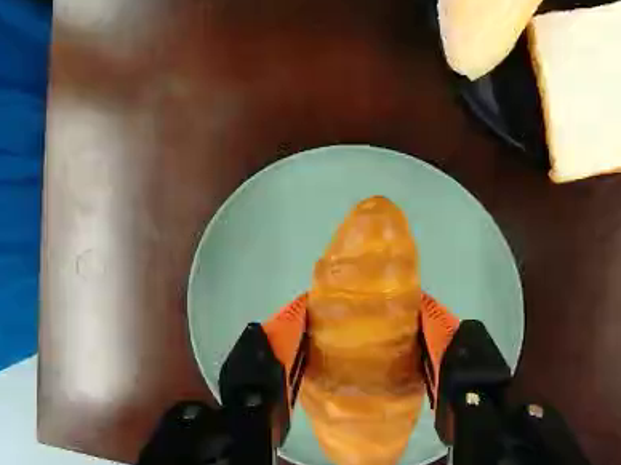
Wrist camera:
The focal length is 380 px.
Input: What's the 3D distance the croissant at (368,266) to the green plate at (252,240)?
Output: It's about 17.0 centimeters.
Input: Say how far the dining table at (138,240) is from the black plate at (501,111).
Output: Just about 31.0 centimeters.
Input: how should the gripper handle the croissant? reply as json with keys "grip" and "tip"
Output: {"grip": "gentle, from both sides of the middle", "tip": "don't squeeze hard or it could get crushed"}
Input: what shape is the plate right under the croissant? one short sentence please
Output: the plate is round.
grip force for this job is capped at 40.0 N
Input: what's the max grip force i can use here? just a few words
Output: 40.0 N at most
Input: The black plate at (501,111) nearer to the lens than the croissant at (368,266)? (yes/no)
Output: no
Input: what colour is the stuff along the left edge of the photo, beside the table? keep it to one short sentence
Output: it's bright blue.
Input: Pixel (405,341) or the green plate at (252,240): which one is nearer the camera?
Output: Pretty sure it's pixel (405,341).
